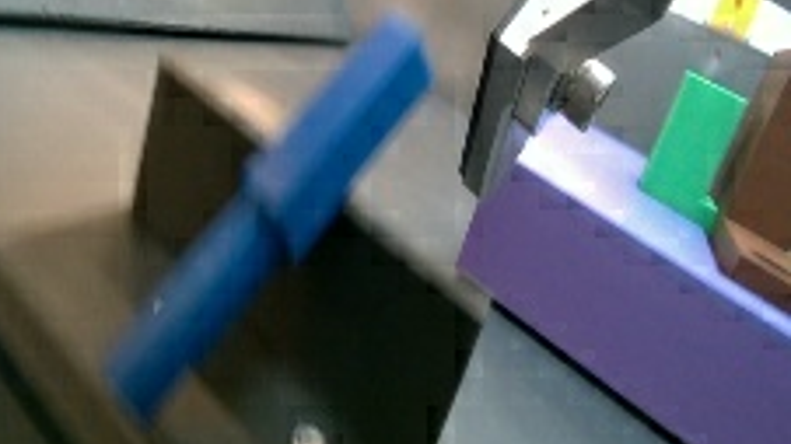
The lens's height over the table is 10.2 cm.
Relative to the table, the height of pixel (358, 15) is 2.8 cm.
